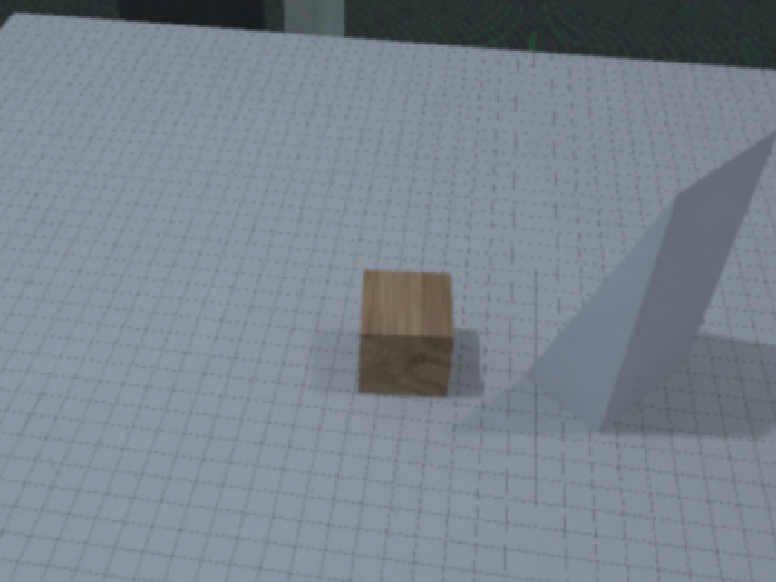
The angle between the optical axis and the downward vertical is 46°.
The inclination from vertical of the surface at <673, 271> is 0°.
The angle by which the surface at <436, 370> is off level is 90°.
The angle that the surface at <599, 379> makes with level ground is 90°.
